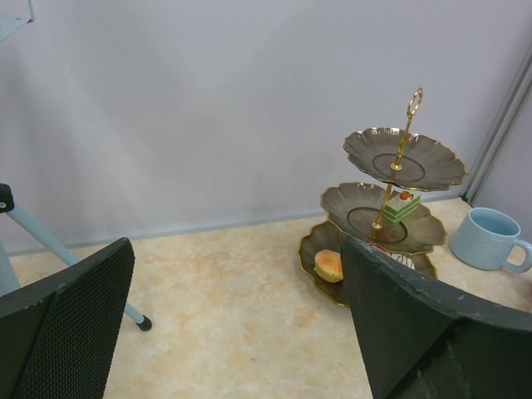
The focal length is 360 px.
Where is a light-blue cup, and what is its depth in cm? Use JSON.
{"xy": [484, 240], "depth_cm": 67.4}
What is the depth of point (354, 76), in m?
0.688
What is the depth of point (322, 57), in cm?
65.2
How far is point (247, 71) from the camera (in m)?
0.634
